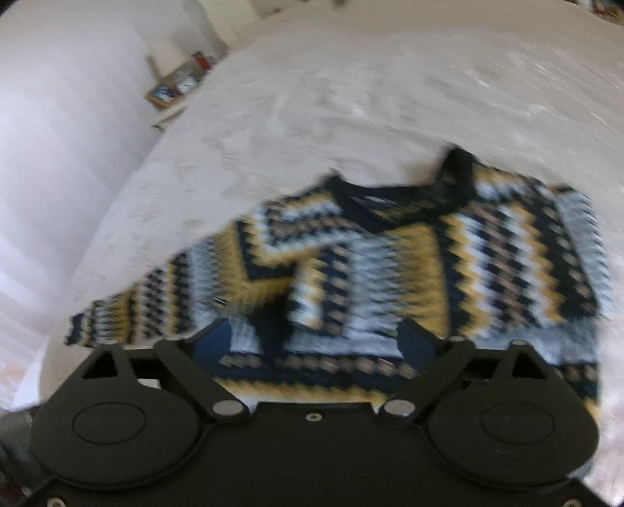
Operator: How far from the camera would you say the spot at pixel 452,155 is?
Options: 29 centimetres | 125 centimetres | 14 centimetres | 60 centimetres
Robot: 29 centimetres
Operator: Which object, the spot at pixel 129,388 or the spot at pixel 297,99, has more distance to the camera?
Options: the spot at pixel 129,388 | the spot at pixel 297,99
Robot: the spot at pixel 297,99
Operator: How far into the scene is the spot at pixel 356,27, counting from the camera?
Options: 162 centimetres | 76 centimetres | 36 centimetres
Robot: 76 centimetres
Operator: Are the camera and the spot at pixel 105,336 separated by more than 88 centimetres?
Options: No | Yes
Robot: No
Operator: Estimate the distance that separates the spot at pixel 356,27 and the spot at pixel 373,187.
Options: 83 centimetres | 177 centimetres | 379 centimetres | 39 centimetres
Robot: 83 centimetres
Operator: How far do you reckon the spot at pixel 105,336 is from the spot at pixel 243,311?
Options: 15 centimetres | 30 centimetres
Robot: 30 centimetres
